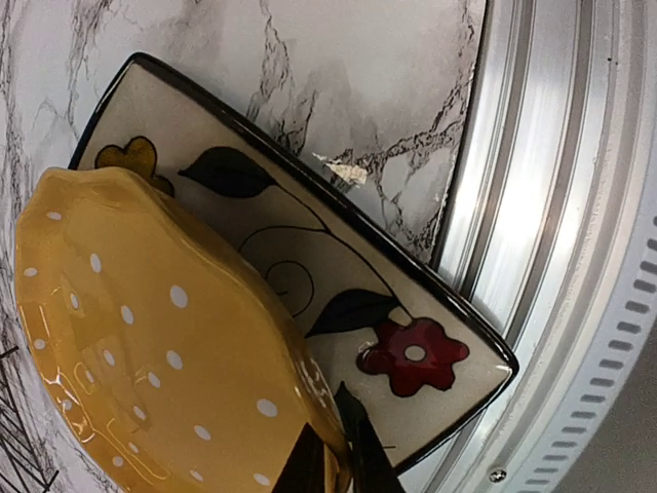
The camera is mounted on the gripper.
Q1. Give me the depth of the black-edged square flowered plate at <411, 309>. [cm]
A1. It's 12.2 cm away.

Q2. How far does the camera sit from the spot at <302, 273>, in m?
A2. About 0.126 m.

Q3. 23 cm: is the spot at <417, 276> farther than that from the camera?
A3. No.

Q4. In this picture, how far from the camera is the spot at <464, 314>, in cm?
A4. 11.9 cm, roughly.

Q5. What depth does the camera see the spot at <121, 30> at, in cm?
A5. I'd say 13.0 cm.

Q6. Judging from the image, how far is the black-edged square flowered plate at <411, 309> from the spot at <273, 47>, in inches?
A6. My estimate is 4.6 in.

